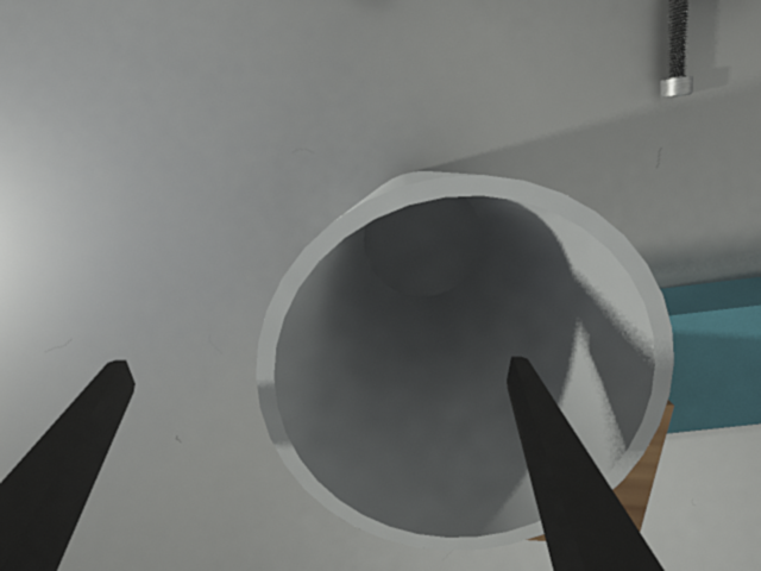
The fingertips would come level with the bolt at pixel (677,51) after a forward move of 10.6cm.
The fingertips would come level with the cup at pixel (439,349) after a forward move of 4.6cm.
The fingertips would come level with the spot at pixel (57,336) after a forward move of 8.6cm.
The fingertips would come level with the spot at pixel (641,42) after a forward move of 11.4cm.
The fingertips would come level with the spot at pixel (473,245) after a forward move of 9.0cm.
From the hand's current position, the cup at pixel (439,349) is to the right.
